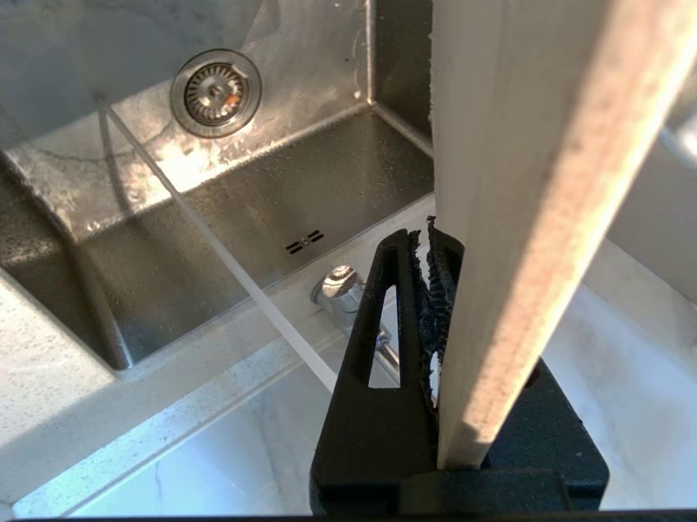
- how much farther is the steel sink at pixel (264,188) compared to the spot at (8,433)
In m, please. Digits only.
= 0.214
- How far away does the spot at (244,124) sit from the point where this was shot (m)? Digits only.
= 0.653
- What depth does the camera see the spot at (172,241) at (m)? Digits only.
= 0.616
- From where this photo was taken, how far away is the spot at (43,432) (m)? Digits only.
= 0.479
- The spot at (57,419) — depth (m)? Digits only.
= 0.479
- What is the depth value of the spot at (306,25) (m)? Digits only.
= 0.599
- I want to know how far the spot at (255,309) is from the camera. In m, please. Digits only.
= 0.562
- dist the steel sink at pixel (264,188) to the spot at (8,433) (m)? Digits only.
= 0.390
